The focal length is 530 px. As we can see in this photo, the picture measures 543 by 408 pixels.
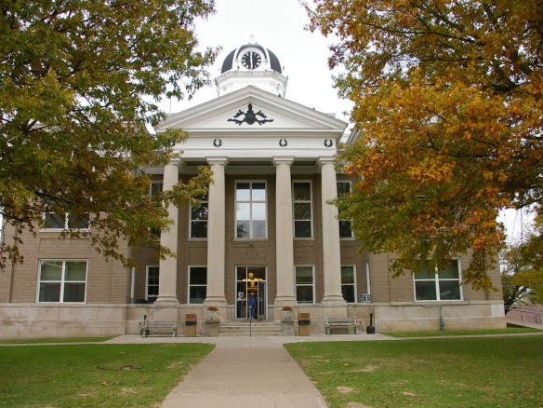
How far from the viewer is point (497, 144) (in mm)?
10573

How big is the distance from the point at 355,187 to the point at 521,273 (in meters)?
14.2

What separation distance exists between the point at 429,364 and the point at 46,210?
1073cm

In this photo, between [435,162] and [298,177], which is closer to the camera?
[435,162]

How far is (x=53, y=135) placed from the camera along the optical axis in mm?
10734

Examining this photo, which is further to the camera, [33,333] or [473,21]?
[33,333]

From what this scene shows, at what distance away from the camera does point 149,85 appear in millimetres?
12094

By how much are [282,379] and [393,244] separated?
4646mm

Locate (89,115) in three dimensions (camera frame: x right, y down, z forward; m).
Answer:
(-4.29, -2.10, 12.39)

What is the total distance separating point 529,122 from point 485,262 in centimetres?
762

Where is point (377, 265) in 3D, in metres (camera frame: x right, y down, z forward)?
(5.55, 3.21, 27.83)

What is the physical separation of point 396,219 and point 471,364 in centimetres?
379

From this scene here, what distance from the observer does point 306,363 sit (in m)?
13.0

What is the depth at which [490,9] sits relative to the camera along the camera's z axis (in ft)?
40.0

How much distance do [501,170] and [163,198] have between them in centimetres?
872

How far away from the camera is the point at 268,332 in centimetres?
2483

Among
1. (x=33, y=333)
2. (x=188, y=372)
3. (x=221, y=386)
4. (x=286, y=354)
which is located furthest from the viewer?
(x=33, y=333)

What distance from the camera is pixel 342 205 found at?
630 inches

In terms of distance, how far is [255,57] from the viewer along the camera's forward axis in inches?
1644

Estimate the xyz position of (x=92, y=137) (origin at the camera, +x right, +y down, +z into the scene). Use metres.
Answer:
(-4.05, -1.50, 11.86)

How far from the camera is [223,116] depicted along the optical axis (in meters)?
28.1

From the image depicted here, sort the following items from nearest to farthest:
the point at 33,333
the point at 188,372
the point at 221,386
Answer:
the point at 221,386
the point at 188,372
the point at 33,333

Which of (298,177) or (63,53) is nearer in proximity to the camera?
(63,53)
